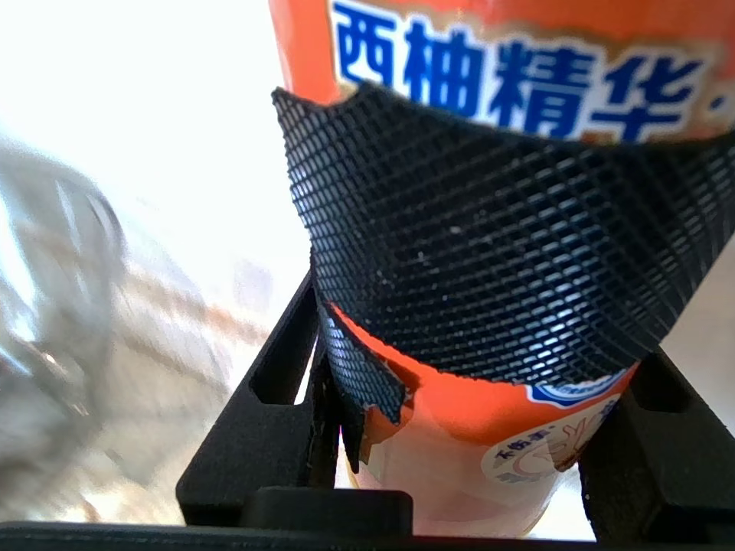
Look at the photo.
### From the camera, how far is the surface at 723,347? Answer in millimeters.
About 153 millimeters from the camera.

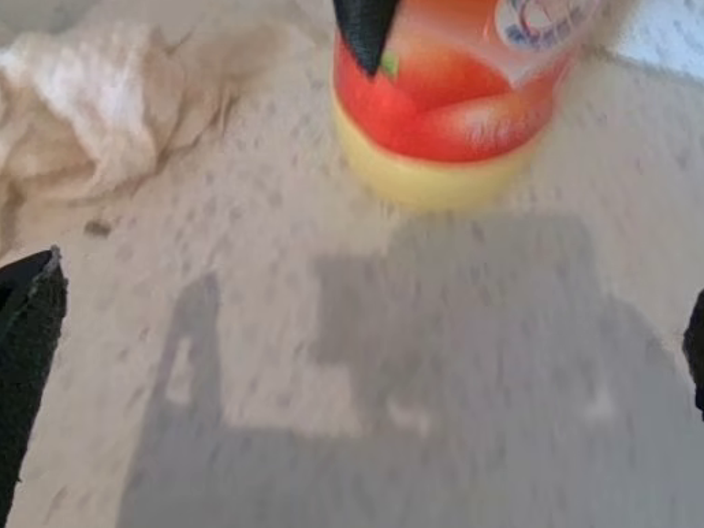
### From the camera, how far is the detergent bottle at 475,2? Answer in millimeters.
About 171 millimeters from the camera.

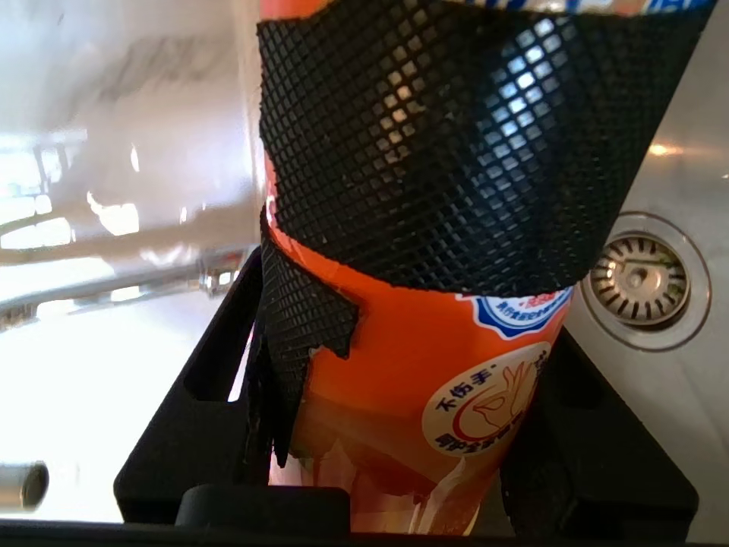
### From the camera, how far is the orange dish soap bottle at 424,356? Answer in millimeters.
About 73 millimeters from the camera.

